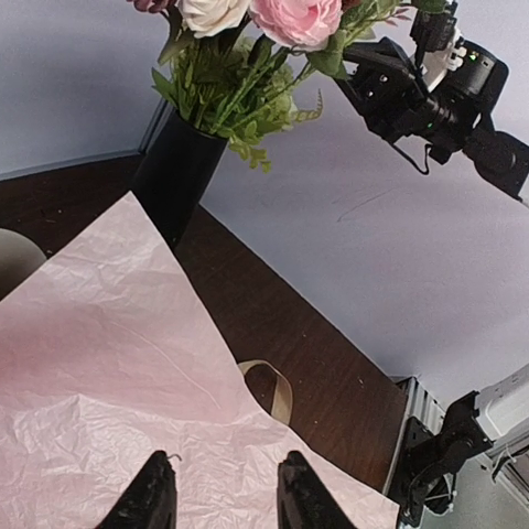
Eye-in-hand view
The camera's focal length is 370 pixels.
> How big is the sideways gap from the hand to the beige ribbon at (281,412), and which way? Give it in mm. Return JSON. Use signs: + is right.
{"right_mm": 69}
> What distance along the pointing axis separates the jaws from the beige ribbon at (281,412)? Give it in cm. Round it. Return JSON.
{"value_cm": 27}
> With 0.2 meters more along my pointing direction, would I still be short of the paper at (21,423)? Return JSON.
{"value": false}
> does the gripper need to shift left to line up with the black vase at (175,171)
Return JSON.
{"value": true}
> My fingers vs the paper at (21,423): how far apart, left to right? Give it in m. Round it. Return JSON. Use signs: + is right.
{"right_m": -0.18}
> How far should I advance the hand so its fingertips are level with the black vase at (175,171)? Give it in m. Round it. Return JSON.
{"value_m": 0.34}
